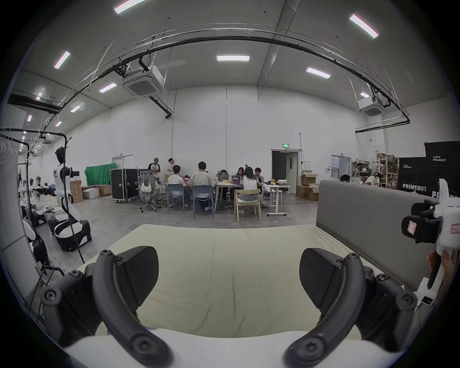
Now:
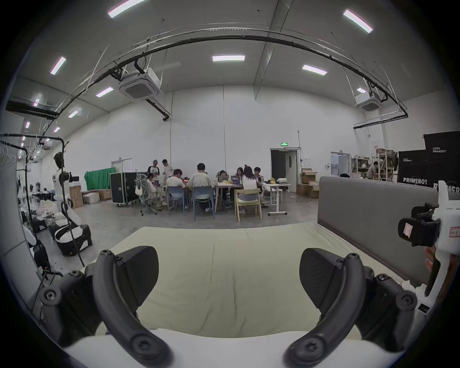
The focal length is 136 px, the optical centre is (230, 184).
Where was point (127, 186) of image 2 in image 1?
[127, 183]
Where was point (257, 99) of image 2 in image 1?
[260, 100]
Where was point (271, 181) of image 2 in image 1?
[271, 181]
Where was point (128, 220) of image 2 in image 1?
[128, 217]
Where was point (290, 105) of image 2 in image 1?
[293, 107]
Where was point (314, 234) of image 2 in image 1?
[312, 237]
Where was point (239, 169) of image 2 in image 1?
[240, 169]
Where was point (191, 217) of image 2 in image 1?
[191, 215]
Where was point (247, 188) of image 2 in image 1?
[247, 188]
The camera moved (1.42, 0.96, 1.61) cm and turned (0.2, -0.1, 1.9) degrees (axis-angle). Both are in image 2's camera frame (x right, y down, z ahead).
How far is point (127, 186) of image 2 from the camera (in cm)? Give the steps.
In image 1: (127, 183)
Lens distortion: too large to triangulate
Depth by eye ≈ 424.2 cm
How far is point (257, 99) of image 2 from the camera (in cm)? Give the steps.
In image 1: (260, 100)
Lens distortion: too large to triangulate
Depth by eye ≈ 578.7 cm
